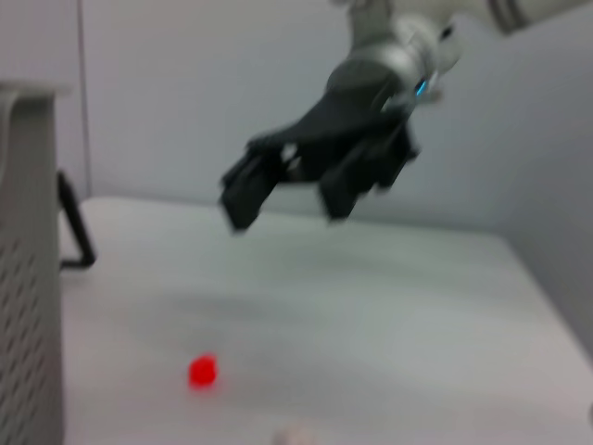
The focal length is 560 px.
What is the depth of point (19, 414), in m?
0.243
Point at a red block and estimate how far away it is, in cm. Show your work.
Position in the image: (202, 371)
Edge pixels: (202, 355), (202, 390)
Apparent size = 390 − 355 = 35 px
Real size ≈ 2.3 cm
Depth = focal length × real size ÷ apparent size = 560 × 2.3 ÷ 35 = 36.8 cm
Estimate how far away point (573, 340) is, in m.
0.478
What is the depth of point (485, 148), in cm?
77.4
